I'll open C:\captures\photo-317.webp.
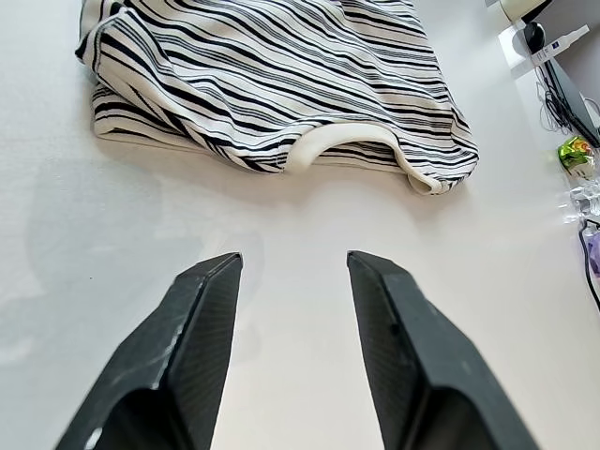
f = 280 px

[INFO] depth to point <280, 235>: 174 mm
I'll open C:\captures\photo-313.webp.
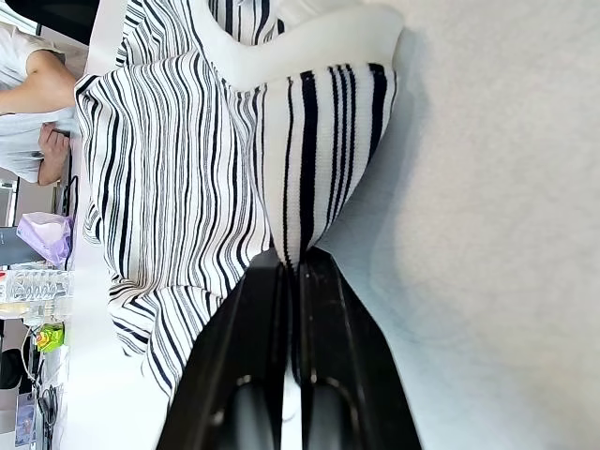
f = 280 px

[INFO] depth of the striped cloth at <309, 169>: 78 mm
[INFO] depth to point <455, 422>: 75 mm
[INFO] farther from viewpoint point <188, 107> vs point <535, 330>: point <188, 107>
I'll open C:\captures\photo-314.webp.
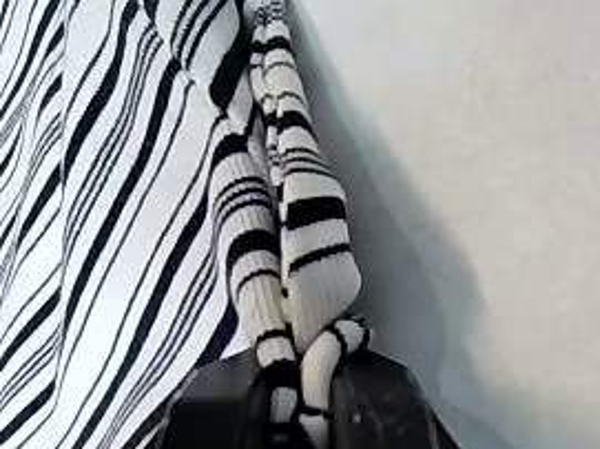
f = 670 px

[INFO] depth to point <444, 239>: 96 mm
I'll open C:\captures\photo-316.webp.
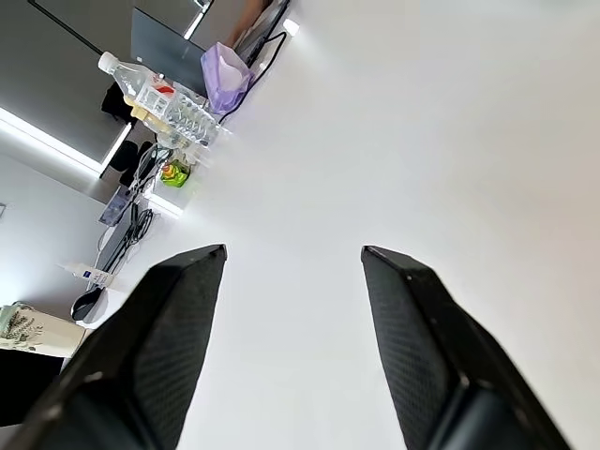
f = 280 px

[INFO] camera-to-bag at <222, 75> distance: 564 mm
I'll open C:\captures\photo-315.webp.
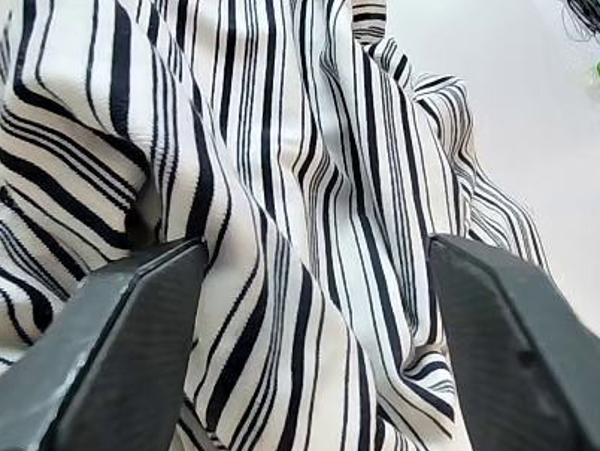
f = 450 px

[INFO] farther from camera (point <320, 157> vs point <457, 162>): point <457, 162>
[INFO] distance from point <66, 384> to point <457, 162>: 237 mm
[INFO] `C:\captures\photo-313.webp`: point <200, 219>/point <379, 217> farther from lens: point <200, 219>
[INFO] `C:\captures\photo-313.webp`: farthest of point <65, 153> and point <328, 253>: point <65, 153>
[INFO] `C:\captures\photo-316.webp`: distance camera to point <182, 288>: 68 mm
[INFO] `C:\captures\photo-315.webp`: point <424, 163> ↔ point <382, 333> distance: 85 mm
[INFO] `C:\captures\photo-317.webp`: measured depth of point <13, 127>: 120 mm
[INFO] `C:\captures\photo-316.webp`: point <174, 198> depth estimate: 618 mm
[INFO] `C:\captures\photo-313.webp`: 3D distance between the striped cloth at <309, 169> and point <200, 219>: 101 mm
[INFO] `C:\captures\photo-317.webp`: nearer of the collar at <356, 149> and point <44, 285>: point <44, 285>
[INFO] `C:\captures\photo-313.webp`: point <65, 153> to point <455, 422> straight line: 1230 mm
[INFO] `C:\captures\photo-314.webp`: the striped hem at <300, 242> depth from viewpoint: 96 mm
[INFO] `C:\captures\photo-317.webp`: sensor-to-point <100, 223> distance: 128 mm
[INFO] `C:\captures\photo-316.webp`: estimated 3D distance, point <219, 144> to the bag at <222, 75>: 138 mm
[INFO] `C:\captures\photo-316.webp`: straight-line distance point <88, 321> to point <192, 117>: 526 mm
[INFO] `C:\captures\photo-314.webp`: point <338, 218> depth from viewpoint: 101 mm
